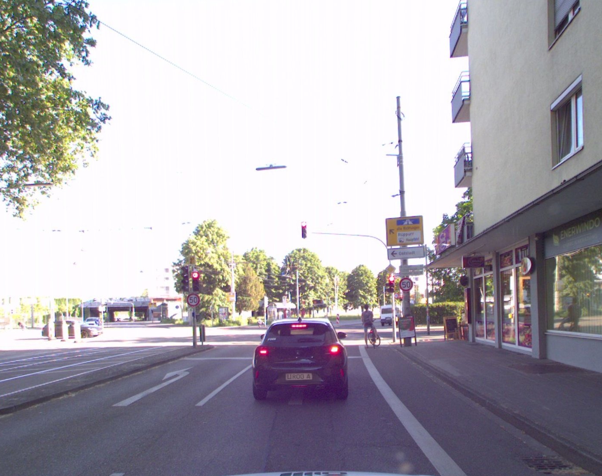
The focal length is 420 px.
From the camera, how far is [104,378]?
363 inches

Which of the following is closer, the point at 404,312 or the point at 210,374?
the point at 210,374

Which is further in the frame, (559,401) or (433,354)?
(433,354)

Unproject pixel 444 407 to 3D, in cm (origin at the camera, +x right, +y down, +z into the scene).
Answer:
(229, 264, 626)

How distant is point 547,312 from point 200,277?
52672 millimetres

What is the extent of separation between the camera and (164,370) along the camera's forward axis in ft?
36.3

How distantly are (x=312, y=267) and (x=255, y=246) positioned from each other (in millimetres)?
11495

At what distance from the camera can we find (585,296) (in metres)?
9.51

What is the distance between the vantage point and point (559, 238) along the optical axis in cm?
971

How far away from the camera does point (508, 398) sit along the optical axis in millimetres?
6150

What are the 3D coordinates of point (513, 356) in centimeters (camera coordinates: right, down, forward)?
(565, 311, 1061)

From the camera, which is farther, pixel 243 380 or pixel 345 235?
pixel 345 235

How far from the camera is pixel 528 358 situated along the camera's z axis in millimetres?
10120

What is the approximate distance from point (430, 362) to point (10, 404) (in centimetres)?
916

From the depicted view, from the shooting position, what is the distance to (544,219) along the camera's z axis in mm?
9078

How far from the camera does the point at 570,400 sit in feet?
18.8

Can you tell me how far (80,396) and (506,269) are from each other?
474 inches

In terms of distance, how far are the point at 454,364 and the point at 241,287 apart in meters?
55.7

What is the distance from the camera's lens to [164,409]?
20.7 feet

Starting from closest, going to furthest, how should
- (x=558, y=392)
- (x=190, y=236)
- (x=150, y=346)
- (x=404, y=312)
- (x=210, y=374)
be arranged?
(x=558, y=392)
(x=210, y=374)
(x=150, y=346)
(x=404, y=312)
(x=190, y=236)

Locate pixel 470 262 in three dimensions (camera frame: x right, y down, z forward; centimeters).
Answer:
(564, 84, 1379)

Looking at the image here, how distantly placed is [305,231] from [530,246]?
38.6ft

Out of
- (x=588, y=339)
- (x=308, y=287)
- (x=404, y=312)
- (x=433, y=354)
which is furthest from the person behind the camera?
(x=308, y=287)
